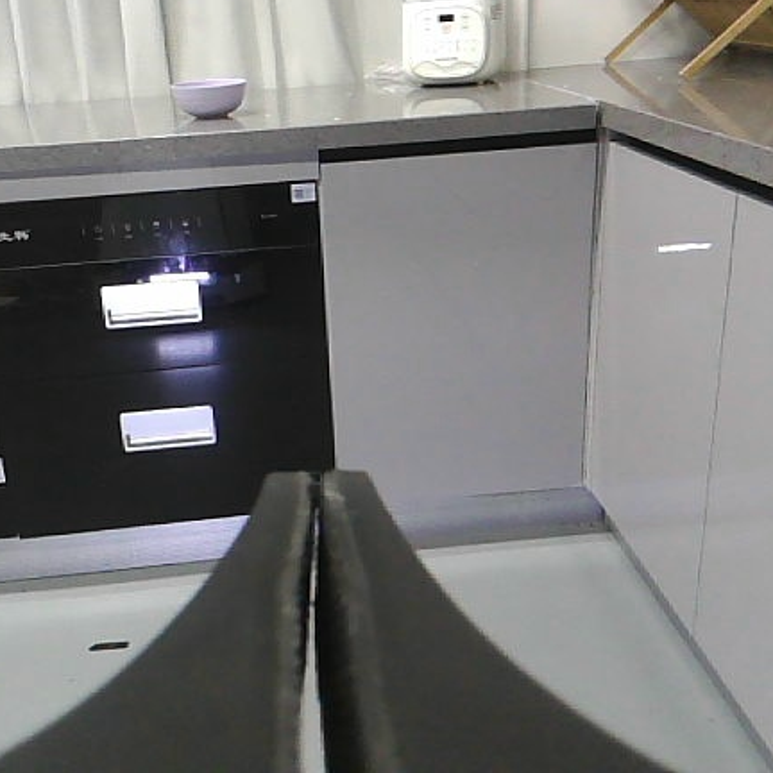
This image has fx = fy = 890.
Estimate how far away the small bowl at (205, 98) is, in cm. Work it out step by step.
Real size ≈ 11.5 cm
Opposite edges: (174, 98), (242, 98)
Size in the image = 242 - 174 = 68 px
Depth = focal length * real size / size in the image = 890 * 11.5 / 68 = 150.5 cm
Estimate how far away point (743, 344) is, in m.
1.046
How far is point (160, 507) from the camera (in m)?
1.639
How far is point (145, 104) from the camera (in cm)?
179.4
